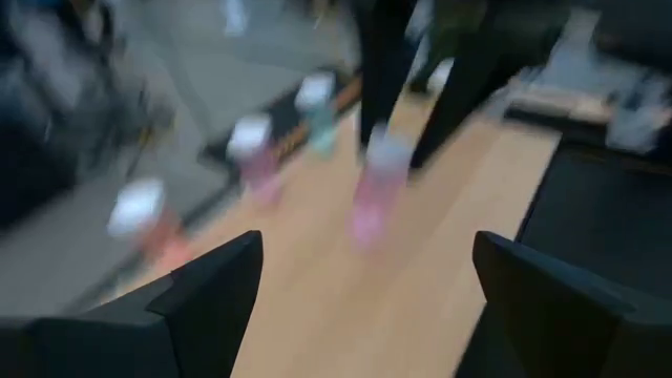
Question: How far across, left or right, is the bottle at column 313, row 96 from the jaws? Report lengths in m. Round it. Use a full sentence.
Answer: The side offset from the fingertips to the bottle at column 313, row 96 works out to 0.03 metres left.

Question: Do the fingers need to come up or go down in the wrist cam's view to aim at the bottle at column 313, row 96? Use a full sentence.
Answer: Per the wrist feed, pointing the jaws at the bottle at column 313, row 96 needs a move up.

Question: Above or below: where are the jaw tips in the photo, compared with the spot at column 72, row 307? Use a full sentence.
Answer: In the photo, the jaw tips are above the spot at column 72, row 307.

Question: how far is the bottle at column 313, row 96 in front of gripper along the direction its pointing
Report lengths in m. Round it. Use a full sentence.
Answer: The forward offset of the bottle at column 313, row 96 from the gripper's fingertips along the gripper's pointing direction is 0.20 metres.

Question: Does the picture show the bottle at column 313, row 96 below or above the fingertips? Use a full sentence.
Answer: The bottle at column 313, row 96 appears above the fingertips in the picture.

